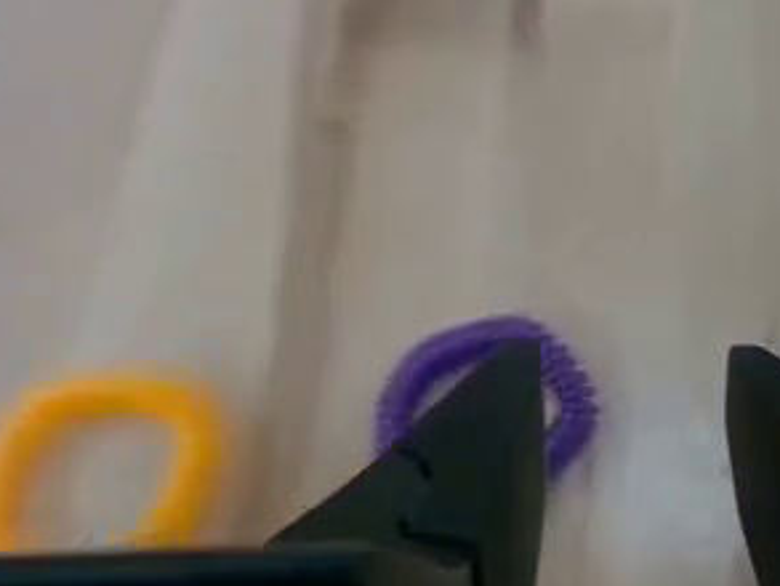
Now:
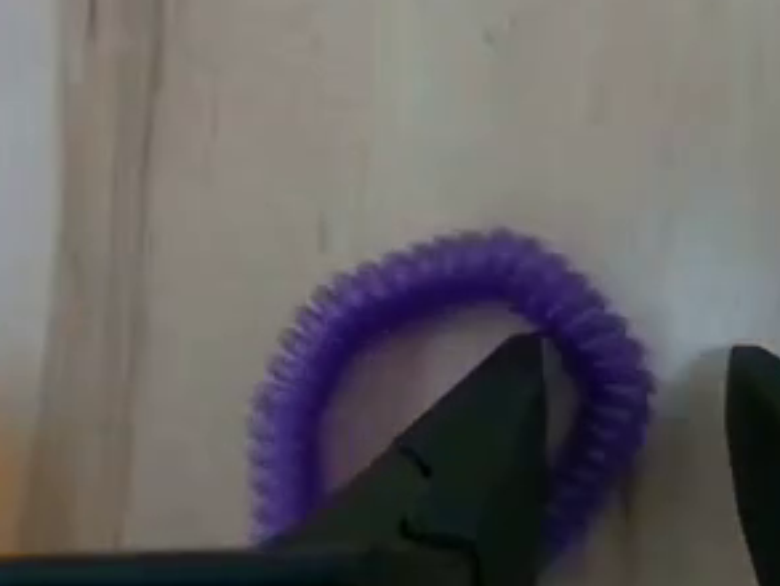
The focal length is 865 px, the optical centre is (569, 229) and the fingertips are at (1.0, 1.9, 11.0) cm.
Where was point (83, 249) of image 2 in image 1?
[295, 310]
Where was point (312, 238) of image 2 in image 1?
[419, 311]
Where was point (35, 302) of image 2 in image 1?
[264, 341]
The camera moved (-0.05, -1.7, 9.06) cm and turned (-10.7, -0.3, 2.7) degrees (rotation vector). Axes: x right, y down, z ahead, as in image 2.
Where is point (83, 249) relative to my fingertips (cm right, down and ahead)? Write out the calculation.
Match in image 1: (295, 310)
Lens distortion: small
With the camera's turn undone = (295, 310) rotated by (10.7, 0.3, -2.7) degrees = (301, 161)
Parallax in x = 301 - 83 = 218 px
Pixels from centre = 301 - 569 = -268 px
Depth = (focal length * move right - pixels from centre * move ahead) / parallax = (865 * (-0.05) - (-268) * 9.06) / 218 = (-43.25 - (-2428.08)) / 218 = 2384.83 / 218 = 10.9 cm
Right of the camera = (x - centre x) * depth / focal length = (83 - 569) * 10.9 / 865 = -6.1 cm
Down from the camera = (y - centre y) * depth / focal length = (249 - 229) * 10.9 / 865 = 0.3 cm
From the fingertips = (right, down, depth) - fingertips = (-6.1, 0.3, 10.9) - (1.0, 1.9, 11.0) = (-7.1, -1.6, -0.1) cm
Would the fingertips close on that exact spot? no
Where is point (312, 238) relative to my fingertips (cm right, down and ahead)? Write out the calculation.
Match in image 1: (419, 311)
Lens distortion: small
With the camera's turn undone = (419, 311) rotated by (10.7, 0.3, -2.7) degrees = (424, 156)
Parallax in x = 424 - 312 = 112 px
Pixels from centre = 424 - 569 = -145 px
Depth = (focal length * move right - pixels from centre * move ahead) / parallax = (865 * (-0.05) - (-145) * 9.06) / 112 = (-43.25 - (-1313.7)) / 112 = 1270.45 / 112 = 11.3 cm
Right of the camera = (x - centre x) * depth / focal length = (312 - 569) * 11.3 / 865 = -3.4 cm
Down from the camera = (y - centre y) * depth / focal length = (238 - 229) * 11.3 / 865 = 0.1 cm
From the fingertips = (right, down, depth) - fingertips = (-3.4, 0.1, 11.3) - (1.0, 1.9, 11.0) = (-4.4, -1.8, 0.3) cm
Would the fingertips close on that exact spot? maybe
